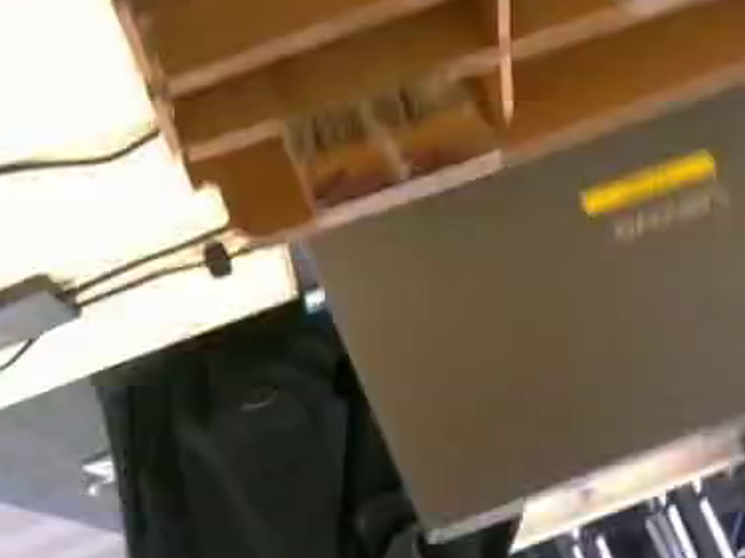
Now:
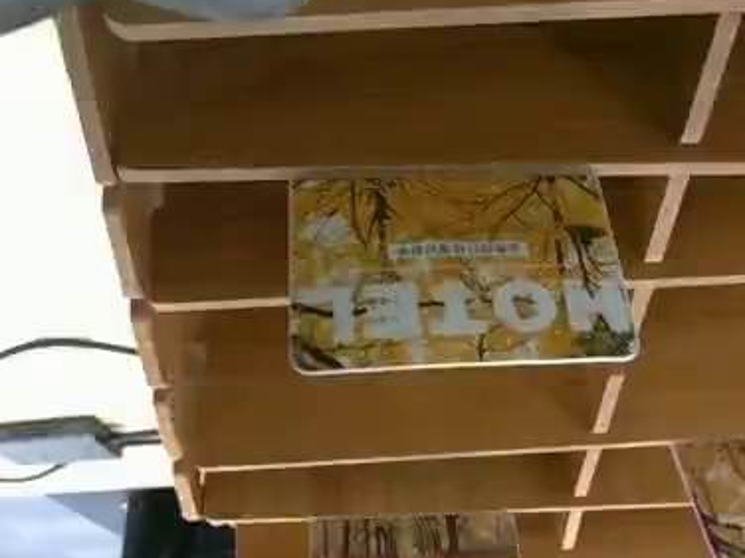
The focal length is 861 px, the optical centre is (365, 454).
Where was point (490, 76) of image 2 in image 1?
out of view
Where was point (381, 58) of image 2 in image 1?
out of view
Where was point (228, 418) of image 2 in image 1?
[182, 33]
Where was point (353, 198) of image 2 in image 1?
out of view
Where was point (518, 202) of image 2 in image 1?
out of view
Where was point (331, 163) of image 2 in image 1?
out of view
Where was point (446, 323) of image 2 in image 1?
out of view
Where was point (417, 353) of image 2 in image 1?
out of view
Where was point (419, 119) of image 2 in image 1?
out of view
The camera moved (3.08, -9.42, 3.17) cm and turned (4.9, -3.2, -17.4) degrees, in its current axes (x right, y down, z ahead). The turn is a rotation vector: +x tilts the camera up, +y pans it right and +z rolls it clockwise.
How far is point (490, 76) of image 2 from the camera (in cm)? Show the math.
Match in image 1: out of view, so can't triangulate
Depth by eye ≈ 15.7 cm
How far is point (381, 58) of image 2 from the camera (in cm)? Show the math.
Match in image 1: out of view, so can't triangulate
Depth by eye ≈ 15.9 cm
